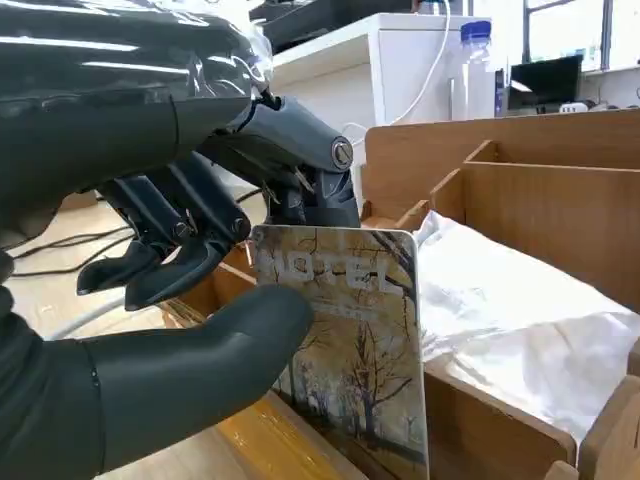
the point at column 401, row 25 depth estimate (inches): 18
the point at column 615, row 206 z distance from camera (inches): 6
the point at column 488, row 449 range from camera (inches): 4
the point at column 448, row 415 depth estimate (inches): 4
